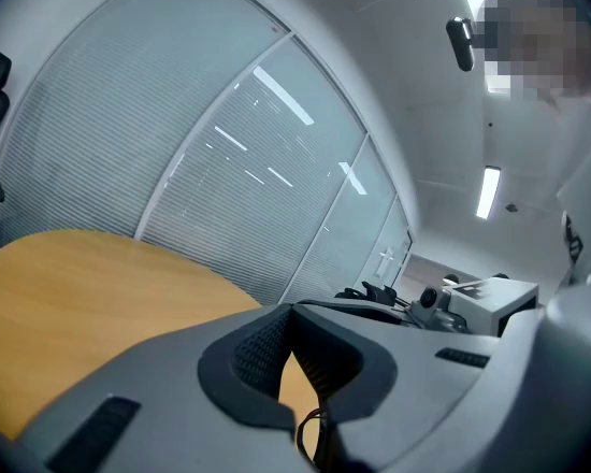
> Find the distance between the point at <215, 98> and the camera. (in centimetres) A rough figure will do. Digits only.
62
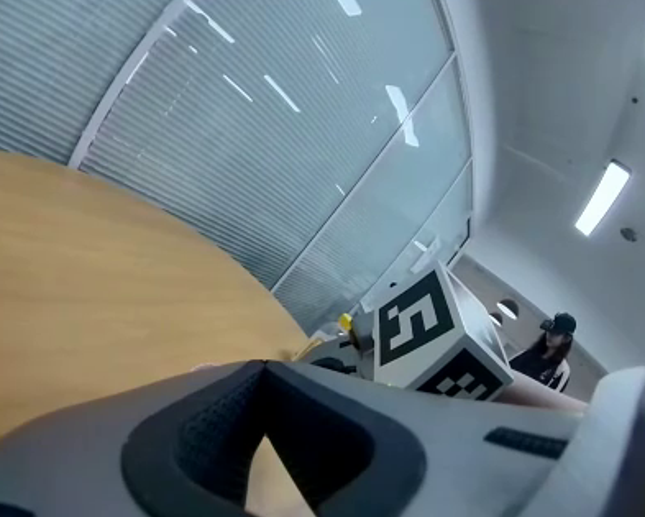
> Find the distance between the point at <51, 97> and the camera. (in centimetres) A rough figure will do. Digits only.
32
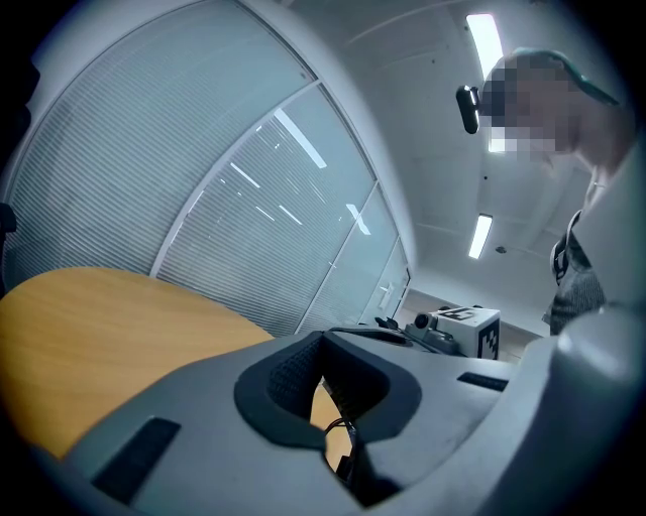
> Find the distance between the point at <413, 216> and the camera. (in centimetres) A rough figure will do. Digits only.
251
